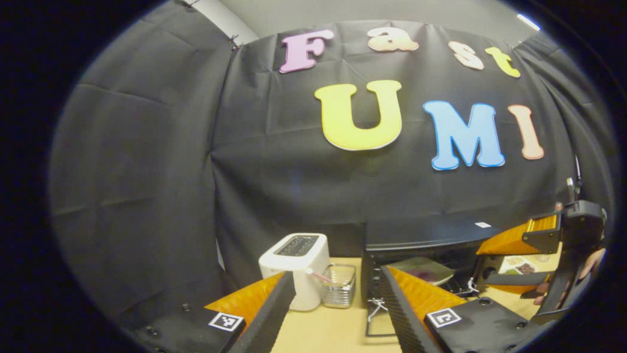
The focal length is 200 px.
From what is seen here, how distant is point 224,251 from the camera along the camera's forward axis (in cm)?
85.4

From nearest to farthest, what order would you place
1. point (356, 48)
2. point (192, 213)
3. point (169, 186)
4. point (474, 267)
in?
1. point (474, 267)
2. point (169, 186)
3. point (192, 213)
4. point (356, 48)

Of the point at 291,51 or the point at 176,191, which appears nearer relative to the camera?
the point at 176,191

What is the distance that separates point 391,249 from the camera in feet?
1.121

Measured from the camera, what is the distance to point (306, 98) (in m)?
0.777

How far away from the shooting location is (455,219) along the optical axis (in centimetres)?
44.3

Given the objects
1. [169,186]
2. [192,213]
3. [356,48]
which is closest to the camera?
[169,186]

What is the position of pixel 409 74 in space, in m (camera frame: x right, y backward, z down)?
(0.412, -0.666, -0.525)

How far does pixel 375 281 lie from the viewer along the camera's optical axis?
1.178 feet

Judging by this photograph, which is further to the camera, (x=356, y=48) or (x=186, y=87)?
(x=356, y=48)

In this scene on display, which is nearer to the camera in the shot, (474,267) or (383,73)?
(474,267)

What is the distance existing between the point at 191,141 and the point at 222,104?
29.8 cm

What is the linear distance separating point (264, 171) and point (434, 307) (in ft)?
2.519

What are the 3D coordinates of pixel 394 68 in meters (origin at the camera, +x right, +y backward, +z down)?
(0.353, -0.691, -0.571)

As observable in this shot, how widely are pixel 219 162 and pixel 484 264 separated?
3.401 feet

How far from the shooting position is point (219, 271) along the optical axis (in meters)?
0.723

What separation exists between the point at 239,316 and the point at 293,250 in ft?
1.365

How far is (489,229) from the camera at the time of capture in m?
0.295

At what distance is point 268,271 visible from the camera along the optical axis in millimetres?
391

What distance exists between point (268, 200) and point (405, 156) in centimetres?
57.7

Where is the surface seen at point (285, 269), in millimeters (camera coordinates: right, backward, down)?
(-66, -378, 234)

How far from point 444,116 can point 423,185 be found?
336 millimetres

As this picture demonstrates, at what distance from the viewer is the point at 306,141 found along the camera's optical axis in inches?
29.18
